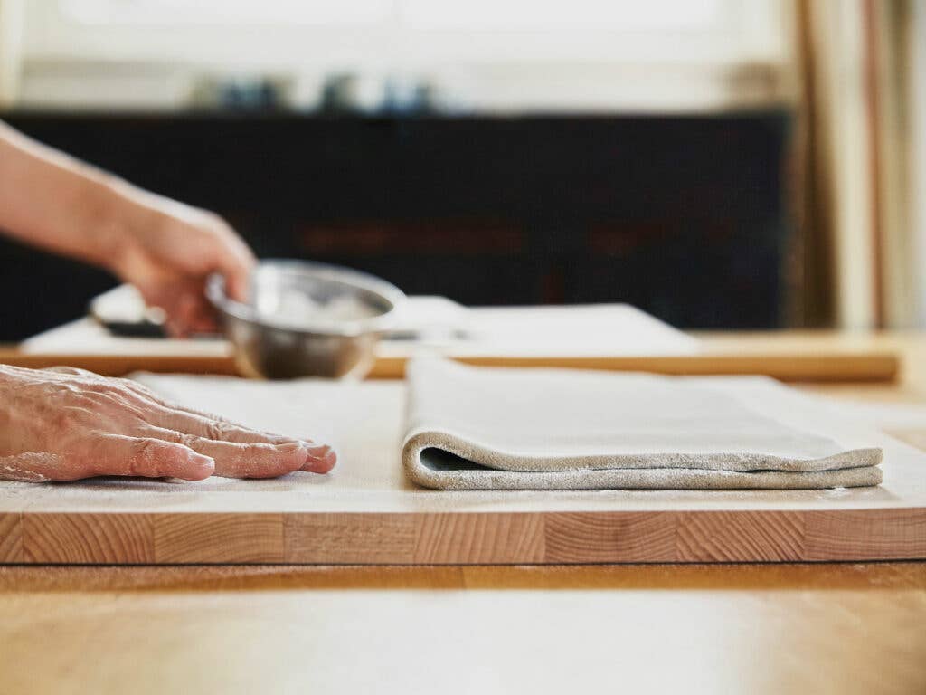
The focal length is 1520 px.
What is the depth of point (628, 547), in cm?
82.4
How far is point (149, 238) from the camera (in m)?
1.541
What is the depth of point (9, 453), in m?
0.887
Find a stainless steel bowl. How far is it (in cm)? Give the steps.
Position in the image: (306, 319)
Endpoints: (224, 319), (392, 318)
Apparent span = √((392 − 224)² + (319 − 318)²) = 168 px
Physical span ≈ 15.0 cm
Distance from the camera = focal length × physical span ÷ apparent span = 1520 × 15.0 ÷ 168 = 135.7 cm
